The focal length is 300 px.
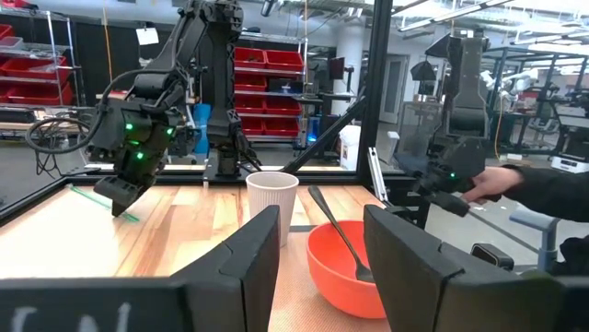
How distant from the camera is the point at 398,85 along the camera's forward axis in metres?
4.59

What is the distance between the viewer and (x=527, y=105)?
438.7 centimetres

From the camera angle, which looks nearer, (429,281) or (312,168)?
(429,281)

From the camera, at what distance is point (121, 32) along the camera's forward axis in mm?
3693

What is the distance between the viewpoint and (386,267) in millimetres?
84

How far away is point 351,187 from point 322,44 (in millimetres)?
4216

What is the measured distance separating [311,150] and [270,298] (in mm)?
707

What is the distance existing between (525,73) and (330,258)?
542.3cm

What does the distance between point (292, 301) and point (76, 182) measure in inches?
24.16

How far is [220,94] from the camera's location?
0.68 meters

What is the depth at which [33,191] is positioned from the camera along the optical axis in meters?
0.60

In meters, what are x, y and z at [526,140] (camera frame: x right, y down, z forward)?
(3.453, -0.428, 4.429)

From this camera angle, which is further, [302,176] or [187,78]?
[302,176]

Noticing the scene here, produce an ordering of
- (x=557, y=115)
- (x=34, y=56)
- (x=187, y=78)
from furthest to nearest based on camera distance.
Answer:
(x=557, y=115), (x=34, y=56), (x=187, y=78)

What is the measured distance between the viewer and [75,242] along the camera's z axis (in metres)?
0.46

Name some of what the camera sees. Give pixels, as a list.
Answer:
- bowl (345, 267)

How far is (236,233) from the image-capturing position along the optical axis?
0.268 feet

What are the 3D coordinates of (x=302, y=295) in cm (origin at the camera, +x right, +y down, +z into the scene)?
(0.7, 16.1, 37.9)
